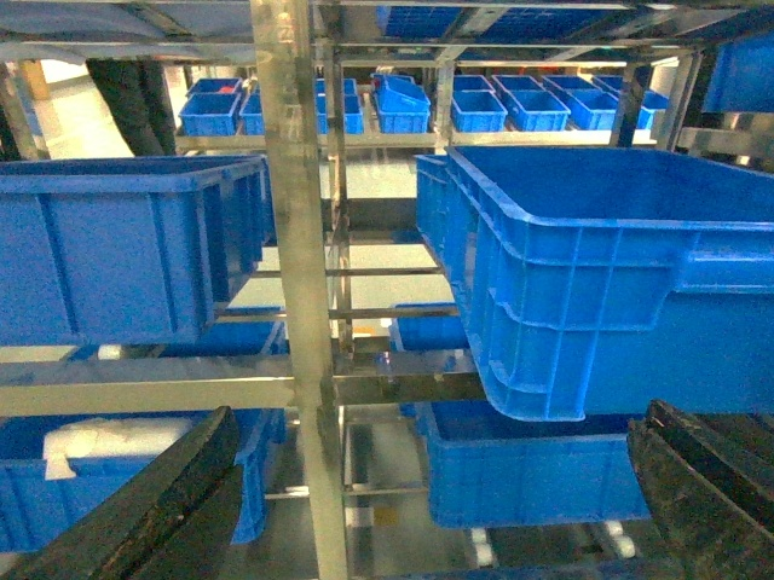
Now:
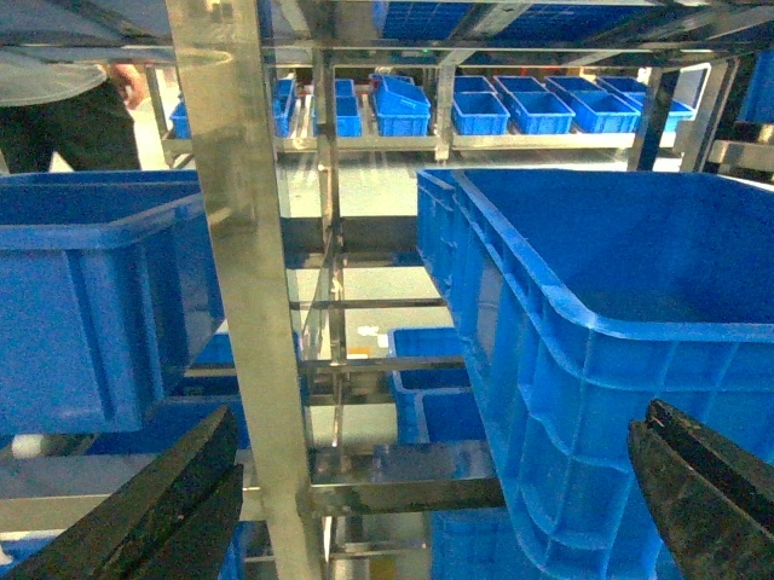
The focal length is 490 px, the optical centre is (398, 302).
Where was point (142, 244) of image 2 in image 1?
[200, 194]
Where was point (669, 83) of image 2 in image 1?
[642, 77]
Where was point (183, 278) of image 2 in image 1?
[225, 230]
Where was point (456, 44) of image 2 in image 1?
[450, 41]
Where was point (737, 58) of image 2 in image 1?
[700, 52]
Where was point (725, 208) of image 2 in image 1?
[674, 178]
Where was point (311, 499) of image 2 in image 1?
[333, 388]
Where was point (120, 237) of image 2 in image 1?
[189, 184]
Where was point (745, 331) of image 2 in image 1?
[627, 222]
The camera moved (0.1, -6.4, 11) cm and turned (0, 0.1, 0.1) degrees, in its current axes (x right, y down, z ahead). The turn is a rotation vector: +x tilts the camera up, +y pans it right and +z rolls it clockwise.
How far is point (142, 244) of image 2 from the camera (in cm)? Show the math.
In image 1: (200, 194)
Lens distortion: small
Corrected for the turn = (200, 194) rotated by (0, -0.1, -0.1) degrees = (199, 194)
Parallax in x = 199 - 142 = 57 px
Pixels from centre = 199 - 398 = -199 px
Depth = (focal length * move right - pixels from centre * move ahead) / parallax = (490 * 0.1 - (-199) * 11) / 57 = (49 - (-2189)) / 57 = 2238 / 57 = 39.3 cm
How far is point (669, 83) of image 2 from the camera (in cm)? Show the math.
In image 1: (642, 77)
Lens distortion: small
Corrected for the turn = (642, 77) rotated by (0, -0.1, -0.1) degrees = (641, 77)
Parallax in x = 641 - 669 = -28 px
Pixels from centre = 641 - 398 = 243 px
Depth = (focal length * move right - pixels from centre * move ahead) / parallax = (490 * 0.1 - 243 * 11) / (-28) = (49 - 2673) / (-28) = -2624 / (-28) = 93.7 cm
